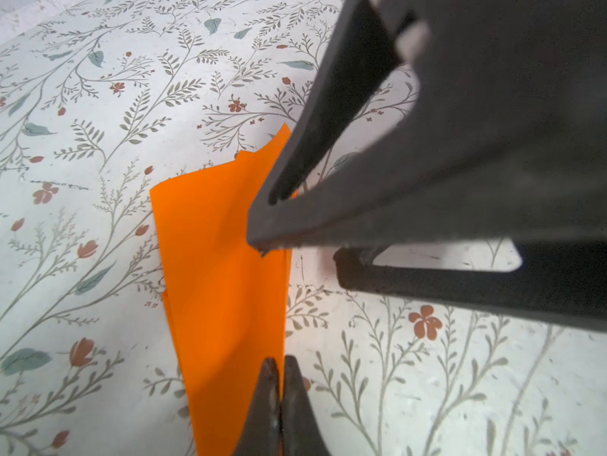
measured depth of the point at (84, 292) ... 125 mm.
nearest to cam (the point at (357, 330)|the point at (159, 21)) ... The point at (357, 330).
line length the point at (104, 415) to the point at (375, 44) ... 158 mm.
more remote of the point at (104, 415) and the point at (375, 44) ... The point at (104, 415).
3D dist the point at (217, 228) to the point at (84, 292) ... 75 mm.
more remote of the point at (217, 228) and the point at (198, 335) ... The point at (217, 228).
direct distance the point at (357, 330)–the point at (198, 335) ... 74 mm.
